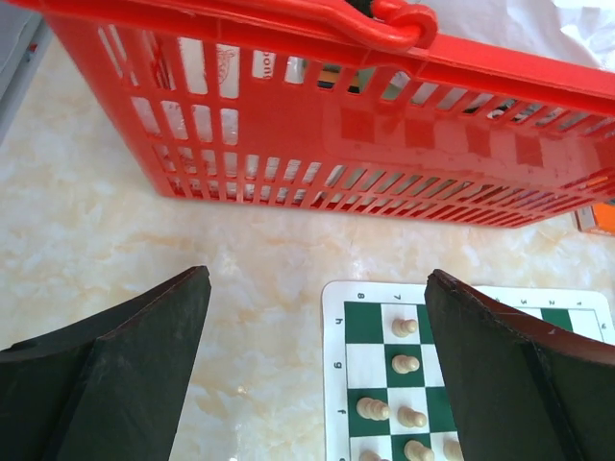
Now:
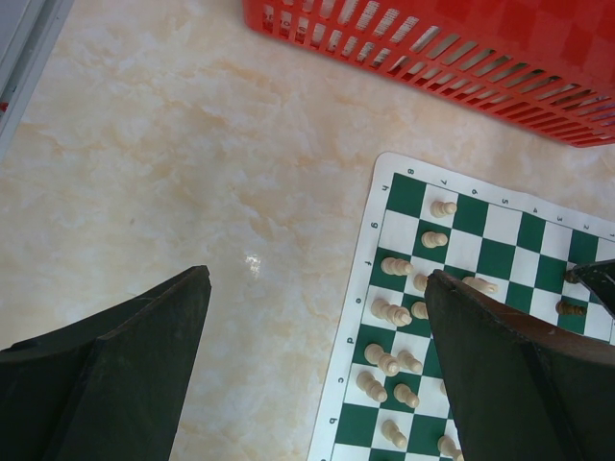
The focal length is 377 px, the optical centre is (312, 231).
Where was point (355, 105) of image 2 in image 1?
[286, 243]
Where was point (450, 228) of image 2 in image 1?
[418, 344]
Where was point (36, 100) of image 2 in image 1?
out of view
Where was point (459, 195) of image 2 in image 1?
[418, 306]
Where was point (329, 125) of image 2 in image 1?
[264, 270]
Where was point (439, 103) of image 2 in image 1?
[371, 220]
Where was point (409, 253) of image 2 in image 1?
[384, 385]
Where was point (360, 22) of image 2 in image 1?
[268, 173]
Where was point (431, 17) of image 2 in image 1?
[333, 160]
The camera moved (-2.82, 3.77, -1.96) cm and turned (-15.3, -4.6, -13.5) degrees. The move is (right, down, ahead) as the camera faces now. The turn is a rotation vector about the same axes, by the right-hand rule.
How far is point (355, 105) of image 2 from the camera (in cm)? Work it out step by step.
Match in image 1: (286, 243)
Lens distortion: small
Without the rotation = (286, 243) rotated by (15.3, 4.6, 13.5) degrees = (326, 139)
Disparity in y = 139 - 105 = 34 px
Pixels from centre = 139 - 231 = -92 px
Depth = (focal length * move down - pixels from centre * move ahead) / disparity = (377 * 3.77 - (-92) * (-1.96)) / 34 = (1421.29 - 180.32) / 34 = 1240.97 / 34 = 36.5 cm
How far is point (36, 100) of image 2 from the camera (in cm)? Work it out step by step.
Match in image 1: out of view, so can't triangulate
Estimated depth ~ 30.2 cm
